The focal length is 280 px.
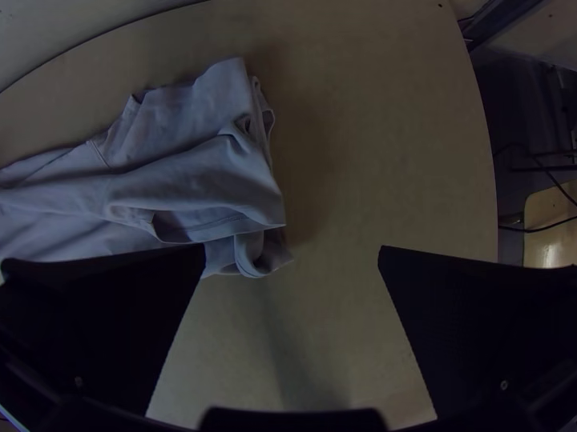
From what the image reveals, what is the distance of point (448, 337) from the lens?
0.212ft

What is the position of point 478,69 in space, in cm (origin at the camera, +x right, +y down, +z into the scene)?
(52.0, -38.2, 53.7)

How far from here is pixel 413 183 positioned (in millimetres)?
293

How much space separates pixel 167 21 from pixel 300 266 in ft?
1.144

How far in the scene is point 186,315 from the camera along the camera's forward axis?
0.304m

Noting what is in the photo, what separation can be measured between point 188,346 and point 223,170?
23.2 cm

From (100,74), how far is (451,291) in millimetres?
414

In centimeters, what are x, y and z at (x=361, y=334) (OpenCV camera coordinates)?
(8.9, 14.9, 31.3)

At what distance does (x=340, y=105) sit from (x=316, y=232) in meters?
0.142

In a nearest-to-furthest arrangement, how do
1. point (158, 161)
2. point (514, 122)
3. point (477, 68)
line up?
point (158, 161) → point (477, 68) → point (514, 122)

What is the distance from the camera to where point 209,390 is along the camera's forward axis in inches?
12.60

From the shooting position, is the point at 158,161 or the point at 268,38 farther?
the point at 268,38

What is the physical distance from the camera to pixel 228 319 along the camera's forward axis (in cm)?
30.6

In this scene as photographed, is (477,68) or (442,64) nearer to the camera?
(442,64)

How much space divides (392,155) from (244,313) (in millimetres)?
247

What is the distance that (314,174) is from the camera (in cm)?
29.0

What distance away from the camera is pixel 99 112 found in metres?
0.273

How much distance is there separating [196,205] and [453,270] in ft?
0.732

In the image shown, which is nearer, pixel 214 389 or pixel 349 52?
pixel 349 52

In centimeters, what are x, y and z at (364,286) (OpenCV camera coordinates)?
(8.7, 8.3, 30.5)

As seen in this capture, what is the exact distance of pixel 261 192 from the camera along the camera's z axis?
24.2 centimetres

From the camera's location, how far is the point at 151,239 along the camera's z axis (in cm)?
28.9

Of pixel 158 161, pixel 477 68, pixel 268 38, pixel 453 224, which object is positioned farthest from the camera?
pixel 477 68
